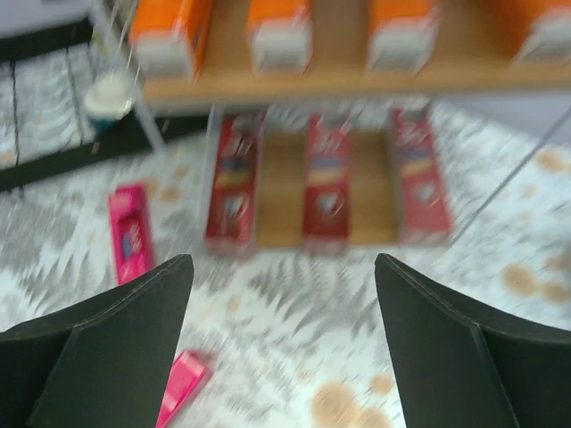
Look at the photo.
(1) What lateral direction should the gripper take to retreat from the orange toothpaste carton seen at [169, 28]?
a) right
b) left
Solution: a
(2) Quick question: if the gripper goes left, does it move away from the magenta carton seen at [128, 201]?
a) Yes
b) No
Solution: b
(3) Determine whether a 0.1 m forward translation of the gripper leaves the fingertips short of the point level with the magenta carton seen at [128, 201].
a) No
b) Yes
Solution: b
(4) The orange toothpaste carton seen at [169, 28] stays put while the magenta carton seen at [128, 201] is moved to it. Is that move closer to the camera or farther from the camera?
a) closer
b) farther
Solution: a
